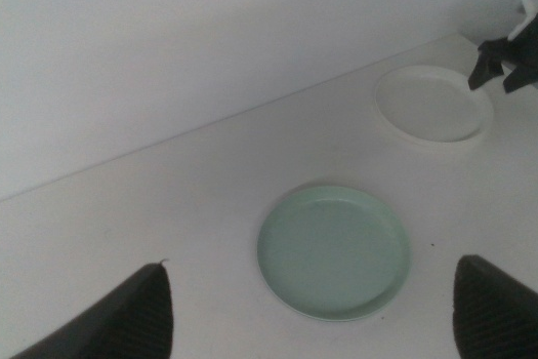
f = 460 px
### Would the mint green bowl go between two walls 0.3 meters apart? True or false?
true

